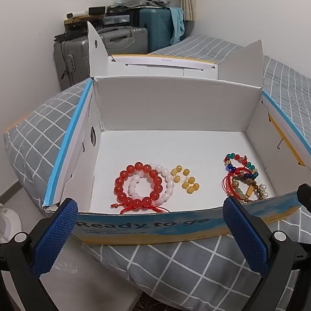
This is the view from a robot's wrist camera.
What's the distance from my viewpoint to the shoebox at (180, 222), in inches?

Estimated at 6.1in.

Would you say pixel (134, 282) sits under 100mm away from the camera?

No

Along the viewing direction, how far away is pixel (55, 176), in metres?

The camera is 0.146m from pixel (55, 176).

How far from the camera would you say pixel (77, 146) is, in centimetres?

Estimated at 20.3cm.

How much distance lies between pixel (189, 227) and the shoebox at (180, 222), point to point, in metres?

Approximately 0.022m.

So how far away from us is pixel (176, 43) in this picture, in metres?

It's 0.968m away.

